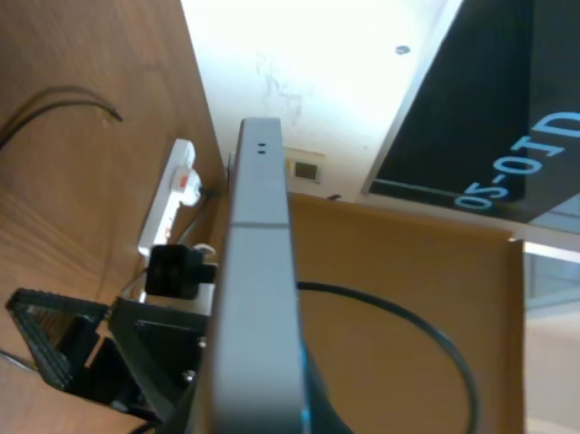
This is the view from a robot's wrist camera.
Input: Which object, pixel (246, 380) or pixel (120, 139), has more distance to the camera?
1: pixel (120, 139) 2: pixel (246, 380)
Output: 1
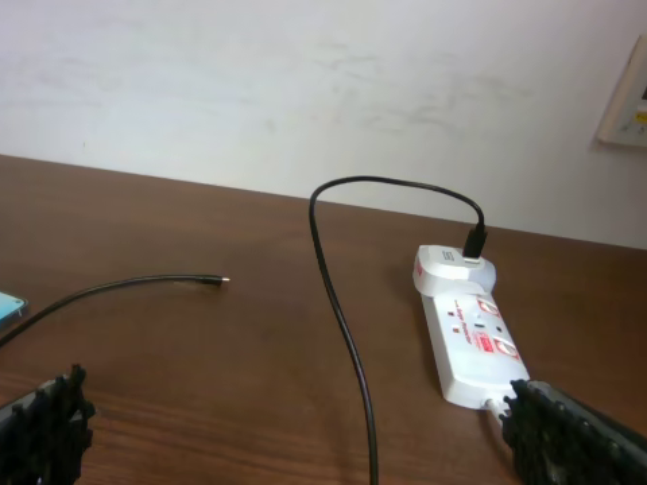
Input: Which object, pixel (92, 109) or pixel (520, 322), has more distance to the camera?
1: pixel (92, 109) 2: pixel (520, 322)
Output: 1
